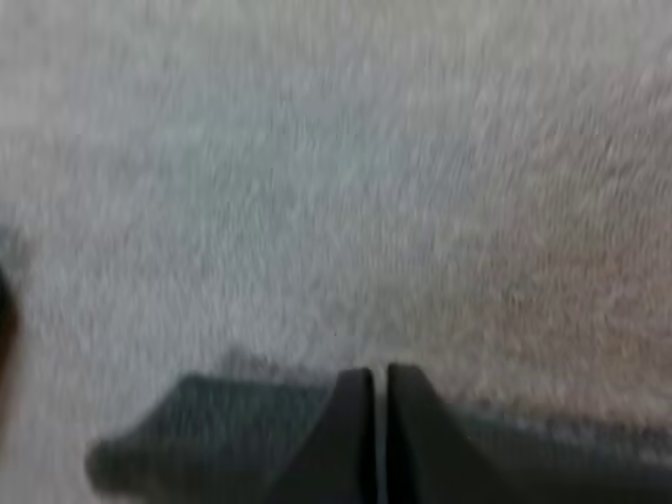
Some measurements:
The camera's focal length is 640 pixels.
What's the depth of the spot at 310,62 in this frame? Use a full sentence.
Answer: The picture puts the spot at 310,62 at a depth of 33.2 centimetres.
Between the spot at 627,25 and the spot at 28,326, what's the distance? Use a full sentence.
Answer: The spot at 627,25 and the spot at 28,326 are 32.8 centimetres apart.
I'd like the distance from the camera to the spot at 125,193. Use a full sentence.
Answer: Measured from the camera, the spot at 125,193 is 34.5 centimetres away.
